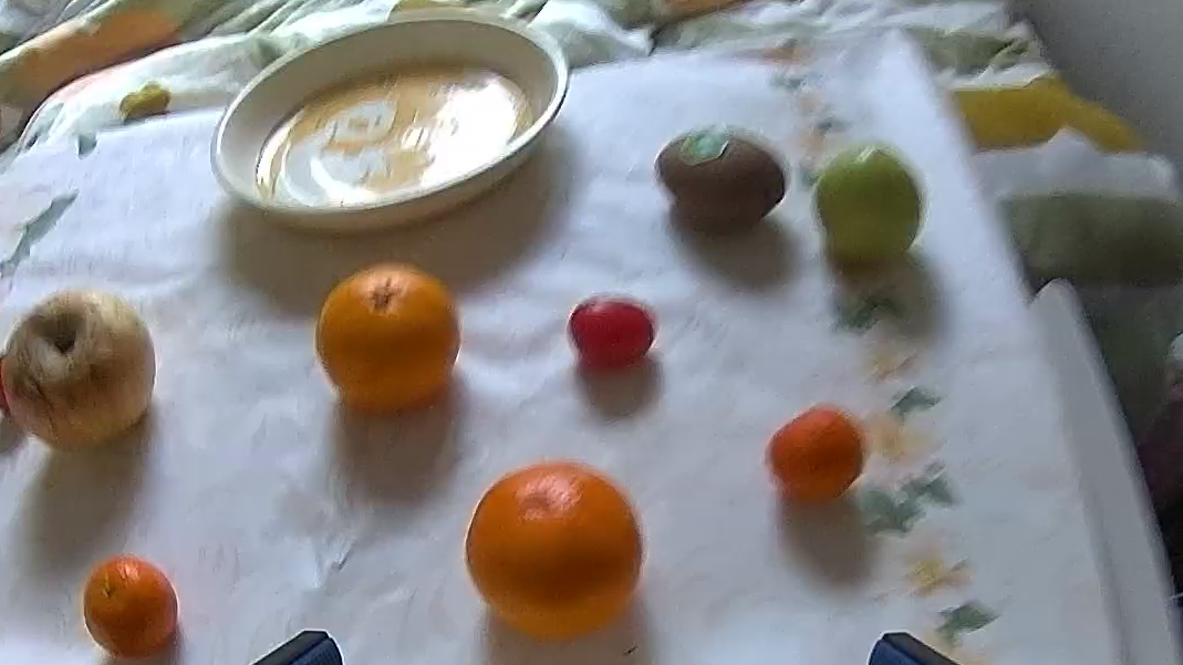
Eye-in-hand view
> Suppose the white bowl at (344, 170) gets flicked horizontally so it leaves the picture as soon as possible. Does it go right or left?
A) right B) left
B
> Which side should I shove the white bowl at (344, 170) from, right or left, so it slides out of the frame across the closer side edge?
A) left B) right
B
